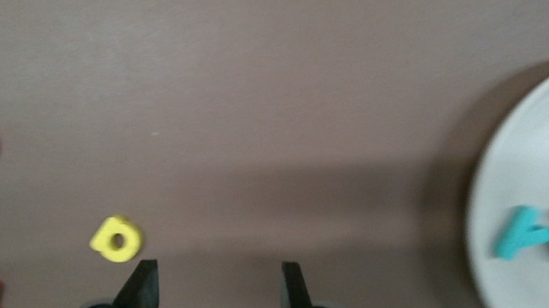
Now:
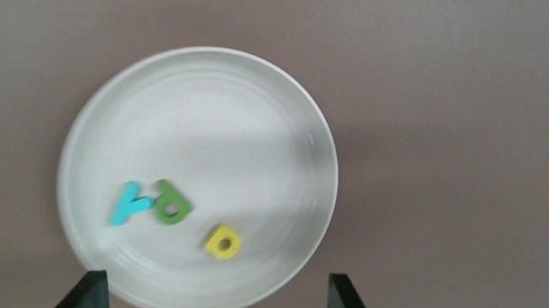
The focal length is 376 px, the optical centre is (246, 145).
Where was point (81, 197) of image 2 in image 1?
[477, 222]
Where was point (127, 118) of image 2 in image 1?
[528, 127]
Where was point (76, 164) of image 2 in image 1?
[479, 181]
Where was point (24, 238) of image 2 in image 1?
[388, 268]
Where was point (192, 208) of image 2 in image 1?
out of view
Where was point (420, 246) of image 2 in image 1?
out of view
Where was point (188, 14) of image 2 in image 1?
out of view
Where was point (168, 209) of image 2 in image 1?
out of view
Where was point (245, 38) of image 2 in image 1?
out of view
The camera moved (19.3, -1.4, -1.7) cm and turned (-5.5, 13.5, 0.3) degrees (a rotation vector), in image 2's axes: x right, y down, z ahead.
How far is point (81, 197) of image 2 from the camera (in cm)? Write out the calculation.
Same point in image 1: (477, 222)
Lens distortion: small
Corrected for the turn = (477, 222) rotated by (5.5, -13.5, -0.3) degrees = (367, 178)
Parallax in x = 367 - 81 = 286 px
Pixels from centre = 367 - 246 = 121 px
Depth = (focal length × move right - pixels from centre × move ahead) / parallax = (376 × 19.3 - 121 × (-1.7)) / 286 = (7256.8 - (-205.7)) / 286 = 7462.5 / 286 = 26.1 cm
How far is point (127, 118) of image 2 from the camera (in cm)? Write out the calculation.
Same point in image 1: (528, 127)
Lens distortion: small
Corrected for the turn = (528, 127) rotated by (5.5, -13.5, -0.3) degrees = (410, 94)
Parallax in x = 410 - 127 = 283 px
Pixels from centre = 410 - 246 = 164 px
Depth = (focal length × move right - pixels from centre × move ahead) / parallax = (376 × 19.3 - 164 × (-1.7)) / 283 = (7256.8 - (-278.8)) / 283 = 7535.6 / 283 = 26.6 cm
